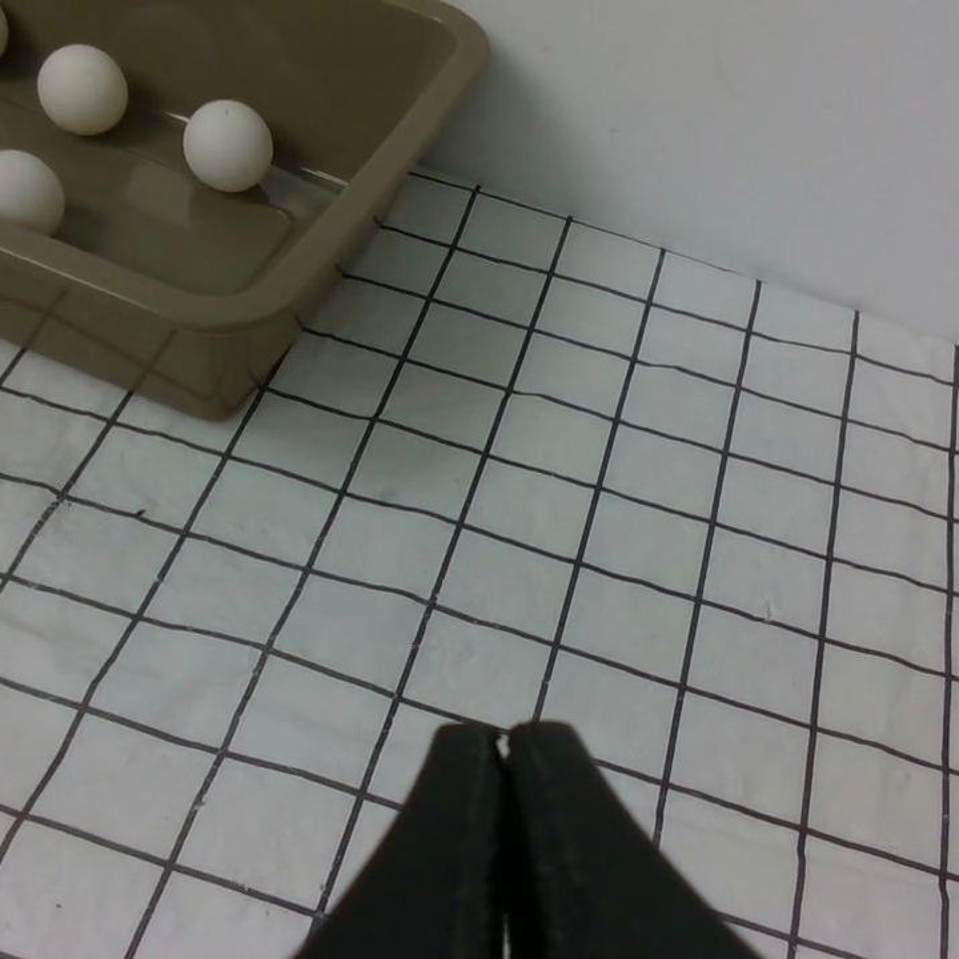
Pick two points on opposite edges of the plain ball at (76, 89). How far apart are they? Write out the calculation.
True size ≈ 3.9 cm
Endpoints: (37, 89), (127, 89)
Size in the image = 127 − 37 = 90 px
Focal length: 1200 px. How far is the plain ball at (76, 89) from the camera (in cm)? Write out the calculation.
Depth = focal length × true size ÷ size in the image = 1200 × 3.9 ÷ 90 = 52.0 cm
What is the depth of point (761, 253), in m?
0.569
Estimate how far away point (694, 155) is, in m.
0.543
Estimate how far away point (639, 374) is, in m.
0.529
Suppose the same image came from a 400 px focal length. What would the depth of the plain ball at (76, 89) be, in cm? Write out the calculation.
Depth = focal length × true size ÷ size in the image = 400 × 3.9 ÷ 90 = 17.3 cm
